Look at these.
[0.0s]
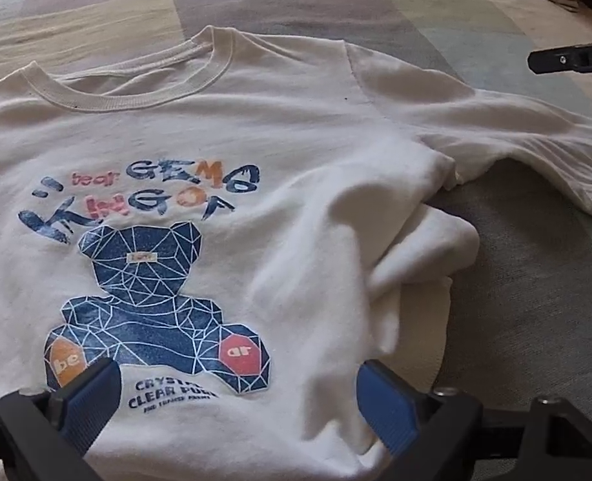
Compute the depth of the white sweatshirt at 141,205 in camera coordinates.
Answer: 0.273 meters
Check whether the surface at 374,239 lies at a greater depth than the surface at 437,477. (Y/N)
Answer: Y
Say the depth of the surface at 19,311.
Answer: 0.217 meters
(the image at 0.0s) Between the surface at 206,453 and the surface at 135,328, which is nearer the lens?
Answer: The surface at 206,453
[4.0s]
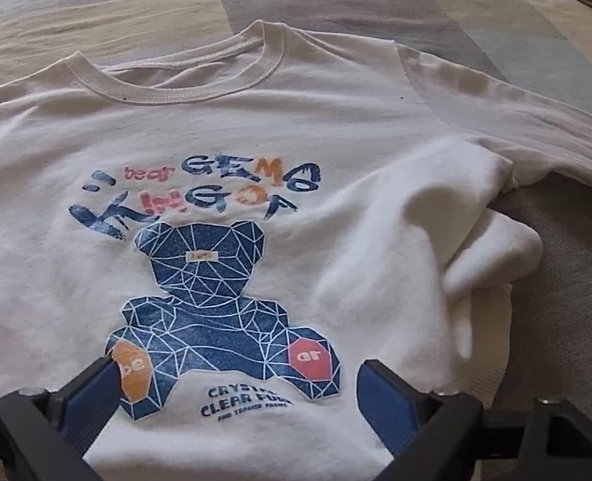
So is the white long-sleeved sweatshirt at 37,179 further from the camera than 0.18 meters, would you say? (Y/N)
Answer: Y
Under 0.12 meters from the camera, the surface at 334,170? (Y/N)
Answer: N
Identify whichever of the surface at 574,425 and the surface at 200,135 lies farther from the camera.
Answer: The surface at 200,135
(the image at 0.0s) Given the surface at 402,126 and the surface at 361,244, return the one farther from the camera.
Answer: The surface at 402,126
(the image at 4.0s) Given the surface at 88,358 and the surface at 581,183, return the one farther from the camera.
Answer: The surface at 581,183
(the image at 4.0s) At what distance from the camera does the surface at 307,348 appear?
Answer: 0.212 meters
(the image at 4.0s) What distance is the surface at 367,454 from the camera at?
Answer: 0.162 meters
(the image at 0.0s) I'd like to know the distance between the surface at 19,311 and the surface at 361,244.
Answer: 0.176 meters
